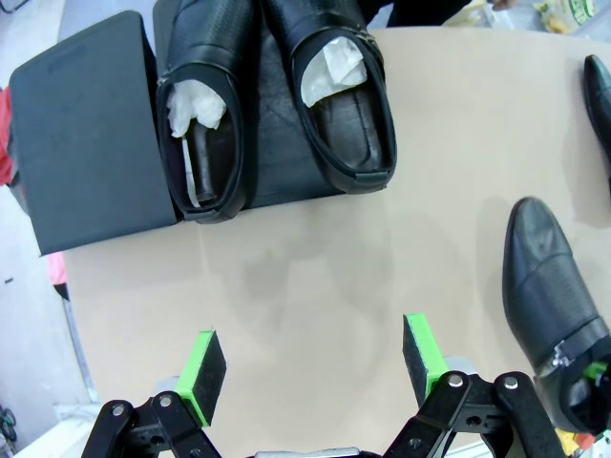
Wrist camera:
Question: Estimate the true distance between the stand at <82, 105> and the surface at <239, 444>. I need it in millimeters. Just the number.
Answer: 476

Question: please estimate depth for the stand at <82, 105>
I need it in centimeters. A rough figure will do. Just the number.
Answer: 31

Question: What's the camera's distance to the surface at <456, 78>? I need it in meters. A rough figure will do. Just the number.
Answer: 0.40

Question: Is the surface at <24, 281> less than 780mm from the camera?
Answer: no

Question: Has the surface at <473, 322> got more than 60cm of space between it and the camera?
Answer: no

